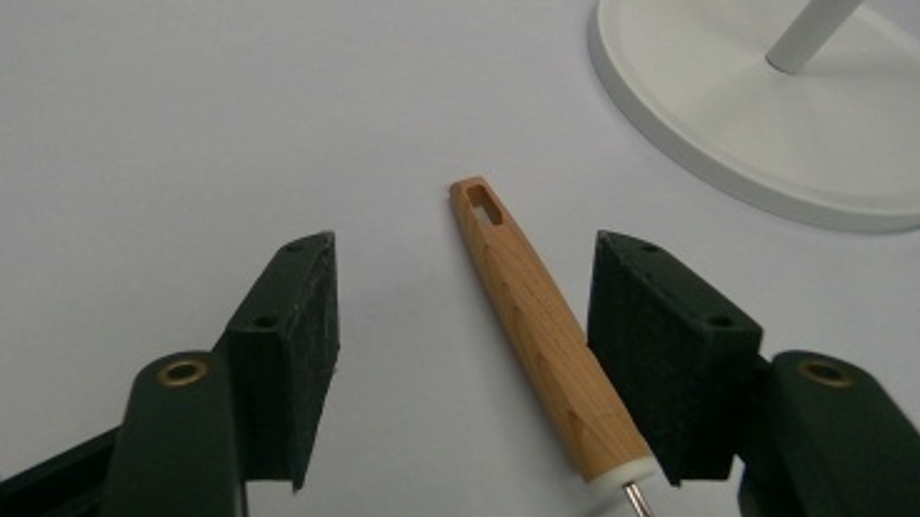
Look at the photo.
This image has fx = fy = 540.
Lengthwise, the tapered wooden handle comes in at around 11.5 cm.
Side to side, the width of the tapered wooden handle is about 2.1 cm.
